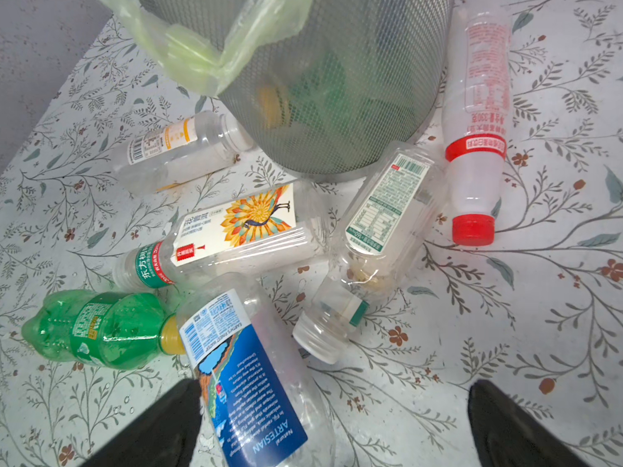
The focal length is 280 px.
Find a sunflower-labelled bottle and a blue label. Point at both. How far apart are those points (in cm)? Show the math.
Sunflower-labelled bottle: at (254, 234), depth ≈ 21.1 cm
Blue label: at (260, 433), depth ≈ 16.1 cm
Offset in the image plane ≈ 11.0 cm
Depth offset = 21.1 − 16.1 = 5.0 cm
Straight-line distance = √(offset in the image plane² + depth offset²) = √(11.0² + 5.0²) = 12.1 cm
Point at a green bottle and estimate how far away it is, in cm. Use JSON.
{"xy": [111, 329], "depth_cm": 22.1}
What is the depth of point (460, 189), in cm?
22.0
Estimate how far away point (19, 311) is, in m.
0.336
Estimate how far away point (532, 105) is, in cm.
26.5
